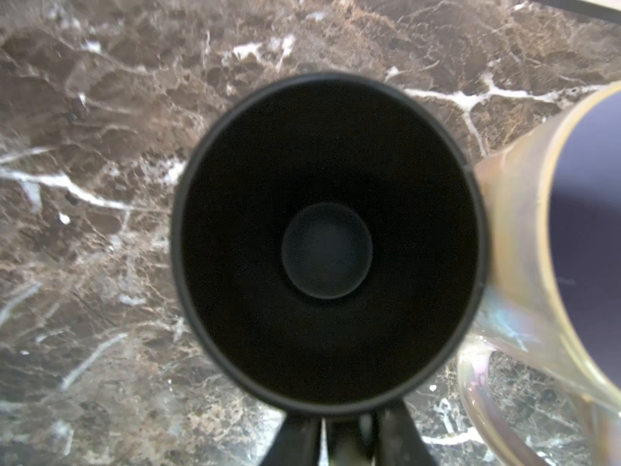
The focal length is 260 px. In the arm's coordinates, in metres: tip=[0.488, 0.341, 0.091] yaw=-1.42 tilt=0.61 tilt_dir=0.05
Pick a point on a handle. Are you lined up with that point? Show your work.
Handle: pixel (620, 437)
Going straight down, the gripper lands at: (344, 379)
Offset right in the image ≈ 0.079 m
Offset up in the image ≈ -0.009 m
Image right, in the arm's axes = (cos(yaw), sin(yaw)) = (cos(-1.42), sin(-1.42)) = (0.150, -0.989)
Image up, in the arm's axes = (-sin(yaw), cos(yaw)) = (0.989, 0.150)
Move = offset right × image right + offset up × image up = 0.079 × (0.150, -0.989) + (-0.009) × (0.989, 0.150) = (0.003, -0.079) m
Target = tip + move = (0.488, 0.341) + (0.003, -0.079) = (0.491, 0.262) m
Length of the move = √(0.003² + (-0.079)²) = 0.079 m
Lined up (within 0.02 m)? 0.079 ≥ 0.02, so no
